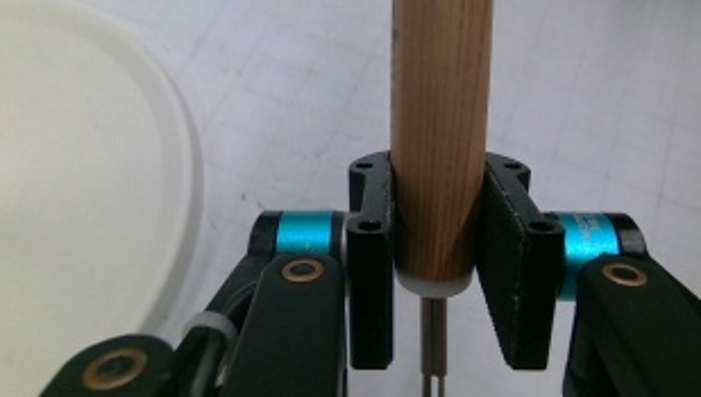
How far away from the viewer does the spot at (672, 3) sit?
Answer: 23.8 centimeters.
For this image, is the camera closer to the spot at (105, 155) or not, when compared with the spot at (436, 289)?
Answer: No.
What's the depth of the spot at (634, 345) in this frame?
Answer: 5.5 centimeters.
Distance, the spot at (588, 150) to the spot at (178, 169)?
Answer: 17.6 centimeters.
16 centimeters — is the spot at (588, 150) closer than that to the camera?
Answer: No.
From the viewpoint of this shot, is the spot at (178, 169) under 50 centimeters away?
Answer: Yes.
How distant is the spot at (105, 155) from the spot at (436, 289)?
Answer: 16.5 centimeters.
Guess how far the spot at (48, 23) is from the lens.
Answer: 23.2 centimeters.
